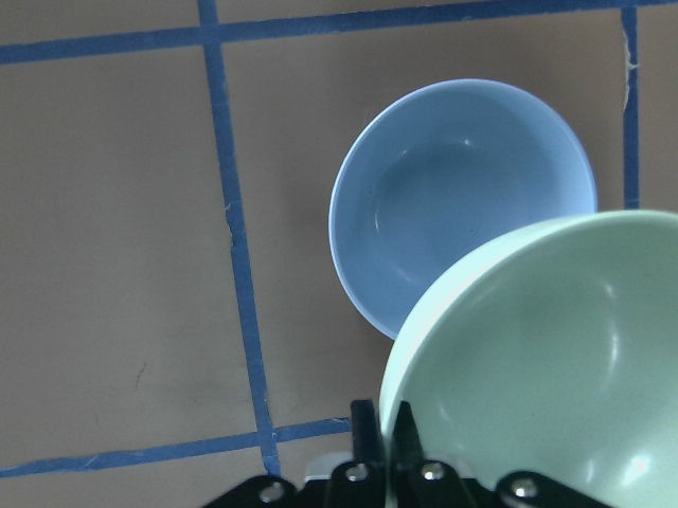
(1) Is the surface at column 584, row 51 farther from the camera than the surface at column 583, row 340, or is it the other way around?
Solution: the surface at column 584, row 51
